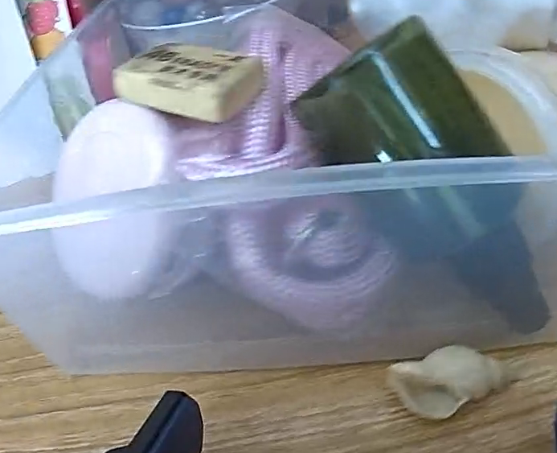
- camera depth of pixel (437, 450): 11.9 cm
- pixel (176, 426) camera distance: 9.9 cm
- pixel (63, 272) compared to pixel (346, 39), nearer: Pixel (63, 272)
- measured depth of pixel (117, 412): 14.4 cm
- pixel (67, 228) or pixel (347, 324) farther away: Pixel (347, 324)
